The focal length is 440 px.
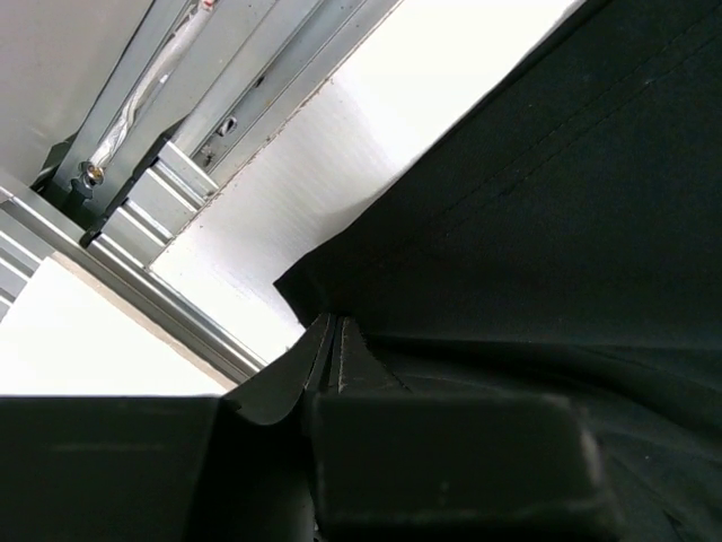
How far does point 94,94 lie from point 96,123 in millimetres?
16

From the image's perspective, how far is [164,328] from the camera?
218mm

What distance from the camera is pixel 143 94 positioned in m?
0.20

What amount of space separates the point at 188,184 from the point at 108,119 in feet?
0.21

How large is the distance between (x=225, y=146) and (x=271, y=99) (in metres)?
0.03

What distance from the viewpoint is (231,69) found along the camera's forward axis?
15.5 centimetres

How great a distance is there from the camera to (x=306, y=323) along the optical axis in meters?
0.19

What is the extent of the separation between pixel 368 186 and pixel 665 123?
0.09 metres

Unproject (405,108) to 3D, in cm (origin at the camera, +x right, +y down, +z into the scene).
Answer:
(1.6, -5.0, 13.3)

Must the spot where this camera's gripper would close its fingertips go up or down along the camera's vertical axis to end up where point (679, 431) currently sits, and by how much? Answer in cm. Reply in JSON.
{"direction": "down", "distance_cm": 4.7}

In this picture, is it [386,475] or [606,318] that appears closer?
[386,475]

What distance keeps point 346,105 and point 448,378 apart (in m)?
0.12

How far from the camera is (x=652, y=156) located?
12.2cm

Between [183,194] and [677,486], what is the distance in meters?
0.26

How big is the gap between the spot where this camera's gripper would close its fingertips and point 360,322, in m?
0.03

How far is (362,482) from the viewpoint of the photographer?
1.20 inches

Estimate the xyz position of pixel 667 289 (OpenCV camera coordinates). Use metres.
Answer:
(0.101, 0.005, 0.141)

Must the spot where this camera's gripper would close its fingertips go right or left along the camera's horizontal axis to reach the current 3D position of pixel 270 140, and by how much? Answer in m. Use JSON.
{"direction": "left", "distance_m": 0.022}

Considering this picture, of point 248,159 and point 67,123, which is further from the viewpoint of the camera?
point 67,123

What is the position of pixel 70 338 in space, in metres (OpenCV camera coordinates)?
(-0.149, 0.033, 0.232)

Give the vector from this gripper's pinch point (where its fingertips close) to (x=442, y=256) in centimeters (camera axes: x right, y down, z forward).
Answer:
(3.7, -2.3, 0.5)

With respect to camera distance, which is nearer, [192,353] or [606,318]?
[606,318]

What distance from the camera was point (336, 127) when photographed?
14.1 cm

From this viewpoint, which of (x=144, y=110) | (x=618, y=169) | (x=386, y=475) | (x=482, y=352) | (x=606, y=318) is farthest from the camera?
(x=144, y=110)

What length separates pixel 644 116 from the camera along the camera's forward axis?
0.12 m

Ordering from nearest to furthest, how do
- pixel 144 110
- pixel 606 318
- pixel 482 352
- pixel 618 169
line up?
pixel 618 169 < pixel 606 318 < pixel 482 352 < pixel 144 110

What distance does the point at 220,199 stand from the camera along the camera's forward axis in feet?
0.55
